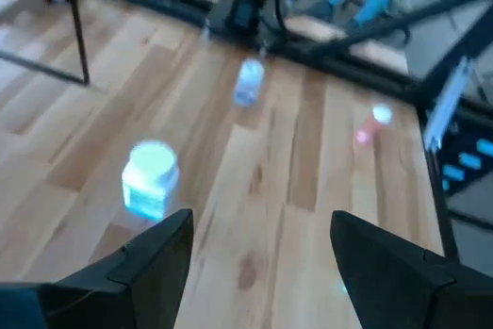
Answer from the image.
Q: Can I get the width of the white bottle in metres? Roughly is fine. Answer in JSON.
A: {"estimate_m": 0.05}
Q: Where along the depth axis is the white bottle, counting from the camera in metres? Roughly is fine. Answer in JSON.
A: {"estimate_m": 0.27}
